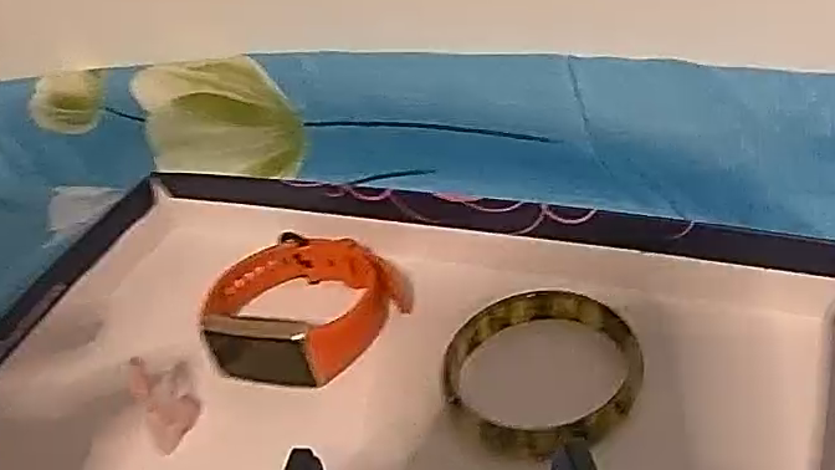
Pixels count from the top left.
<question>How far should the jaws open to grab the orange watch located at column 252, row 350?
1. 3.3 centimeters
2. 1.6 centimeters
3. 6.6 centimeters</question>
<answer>3</answer>
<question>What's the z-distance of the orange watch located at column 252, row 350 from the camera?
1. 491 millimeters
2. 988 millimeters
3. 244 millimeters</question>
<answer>3</answer>
